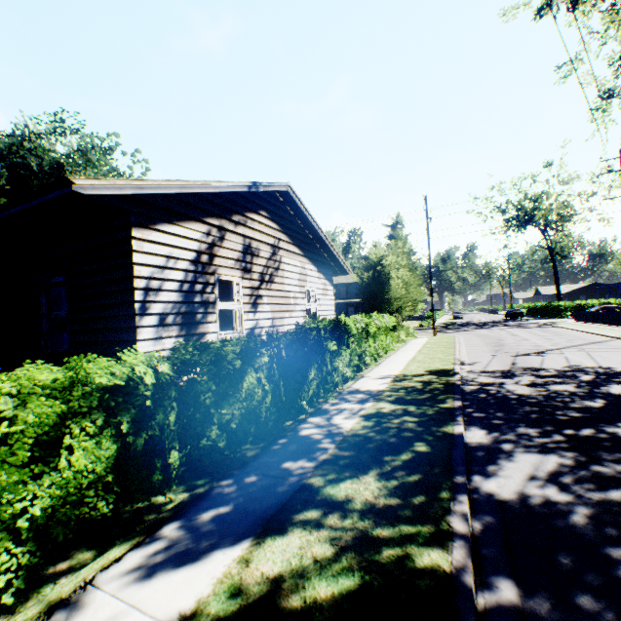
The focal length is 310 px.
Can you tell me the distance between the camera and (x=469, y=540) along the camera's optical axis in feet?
10.4

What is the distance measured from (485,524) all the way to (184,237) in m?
6.96

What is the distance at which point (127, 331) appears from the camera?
5.73 metres

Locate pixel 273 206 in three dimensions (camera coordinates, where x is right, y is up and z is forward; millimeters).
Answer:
(-1219, 3429, 10233)

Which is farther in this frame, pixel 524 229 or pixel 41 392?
pixel 524 229

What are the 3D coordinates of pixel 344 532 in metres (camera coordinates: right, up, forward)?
(0.37, -2.40, 3.38)

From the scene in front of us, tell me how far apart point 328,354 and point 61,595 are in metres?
6.44

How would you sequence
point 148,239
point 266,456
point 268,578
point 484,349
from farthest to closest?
point 484,349
point 148,239
point 266,456
point 268,578

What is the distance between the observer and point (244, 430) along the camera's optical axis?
18.6ft

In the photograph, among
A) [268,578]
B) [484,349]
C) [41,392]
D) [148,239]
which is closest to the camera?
[268,578]

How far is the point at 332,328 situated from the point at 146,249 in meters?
5.91

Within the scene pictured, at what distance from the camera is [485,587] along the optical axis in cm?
277

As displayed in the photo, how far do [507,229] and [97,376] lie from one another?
2486 inches

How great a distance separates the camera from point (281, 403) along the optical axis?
706 centimetres

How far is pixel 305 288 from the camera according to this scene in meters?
12.1

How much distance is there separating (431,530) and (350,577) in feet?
3.52

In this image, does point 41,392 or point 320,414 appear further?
point 320,414

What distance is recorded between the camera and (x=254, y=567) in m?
2.97

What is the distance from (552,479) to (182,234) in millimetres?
7680

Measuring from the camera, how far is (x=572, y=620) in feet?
7.99

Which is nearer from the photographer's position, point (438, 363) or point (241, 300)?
point (241, 300)

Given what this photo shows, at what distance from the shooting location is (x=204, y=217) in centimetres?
731

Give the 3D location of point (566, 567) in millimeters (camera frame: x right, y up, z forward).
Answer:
(2389, -2398, 2917)
